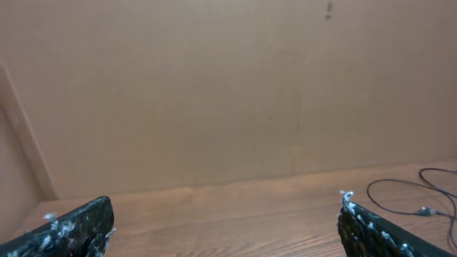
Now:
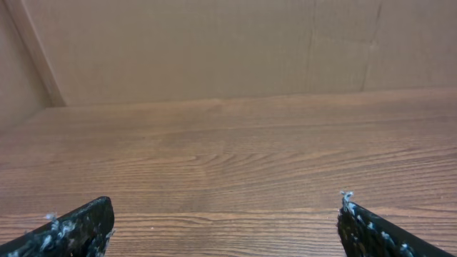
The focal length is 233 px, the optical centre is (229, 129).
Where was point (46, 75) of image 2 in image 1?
[42, 176]
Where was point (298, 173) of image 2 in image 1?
out of view
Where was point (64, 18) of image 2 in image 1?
[64, 137]
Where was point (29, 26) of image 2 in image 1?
[32, 143]
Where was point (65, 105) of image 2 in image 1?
[57, 198]
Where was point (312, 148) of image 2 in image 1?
[255, 239]
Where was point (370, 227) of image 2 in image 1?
on the gripper
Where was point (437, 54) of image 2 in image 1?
[338, 151]
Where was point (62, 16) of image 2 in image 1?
[62, 136]
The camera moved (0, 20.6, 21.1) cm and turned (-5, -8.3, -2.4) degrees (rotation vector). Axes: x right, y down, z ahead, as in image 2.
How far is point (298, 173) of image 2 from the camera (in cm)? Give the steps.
Match in image 1: out of view, so can't triangulate
Estimated depth ~ 35.1 cm
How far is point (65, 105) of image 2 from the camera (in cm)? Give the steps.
Match in image 1: (57, 198)
Lens distortion: small
With the camera's turn undone = (57, 198) rotated by (5, 8.3, 2.4) degrees = (105, 166)
Parallax in y = 166 - 105 = 61 px
Pixels from centre = 166 - 129 = 37 px
Depth = (focal length * move down - pixels from centre * move ahead) / parallax = (233 * 20.6 - 37 * 21.1) / 61 = (4799.8 - 780.7) / 61 = 4019.1 / 61 = 65.9 cm
